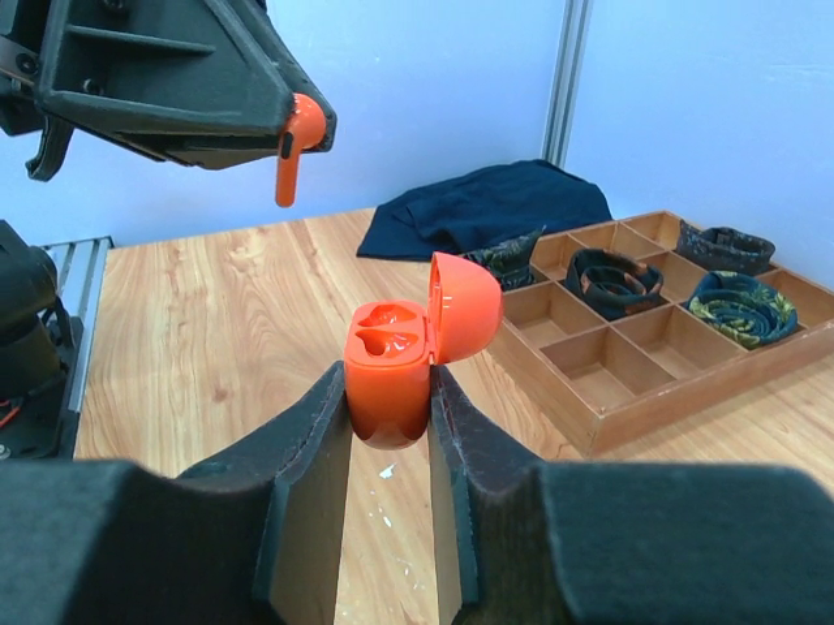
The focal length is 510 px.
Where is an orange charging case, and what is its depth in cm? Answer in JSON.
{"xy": [395, 341], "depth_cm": 12.5}
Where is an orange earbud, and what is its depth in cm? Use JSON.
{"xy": [305, 129], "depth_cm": 14.4}
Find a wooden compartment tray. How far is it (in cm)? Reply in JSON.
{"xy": [609, 380], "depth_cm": 47.2}
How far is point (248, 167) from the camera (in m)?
0.723
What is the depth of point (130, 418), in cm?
43.2
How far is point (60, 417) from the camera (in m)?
0.418
